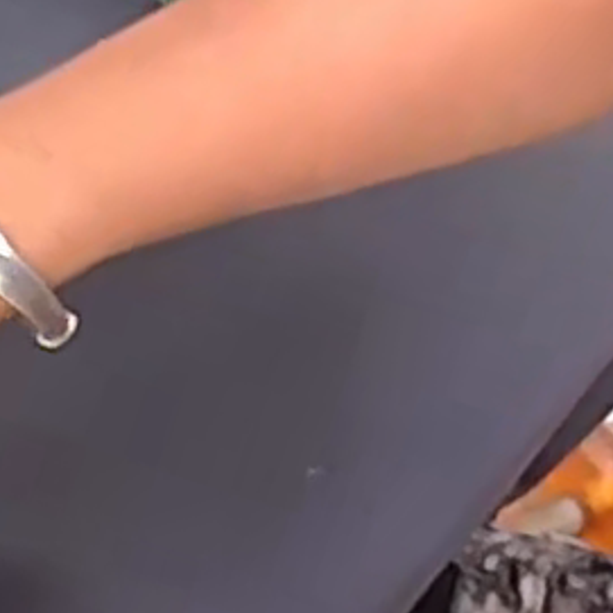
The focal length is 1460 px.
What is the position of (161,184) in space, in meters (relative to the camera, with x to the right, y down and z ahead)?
(-0.032, -0.027, 0.323)

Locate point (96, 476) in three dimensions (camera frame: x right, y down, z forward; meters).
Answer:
(-0.056, 0.045, 0.385)

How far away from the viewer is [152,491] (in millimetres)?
389

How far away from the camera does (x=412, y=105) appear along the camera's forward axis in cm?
34.4

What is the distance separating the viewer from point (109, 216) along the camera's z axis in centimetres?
31.8

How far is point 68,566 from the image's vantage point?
0.374m

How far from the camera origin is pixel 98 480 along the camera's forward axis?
1.263 ft

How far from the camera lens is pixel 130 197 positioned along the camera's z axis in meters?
0.320

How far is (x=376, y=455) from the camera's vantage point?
419 mm

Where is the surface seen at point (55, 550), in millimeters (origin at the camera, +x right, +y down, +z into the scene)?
(-66, 64, 375)

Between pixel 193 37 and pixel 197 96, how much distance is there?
0.047 ft

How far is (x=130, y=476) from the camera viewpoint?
388mm

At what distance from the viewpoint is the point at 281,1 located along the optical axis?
13.05 inches
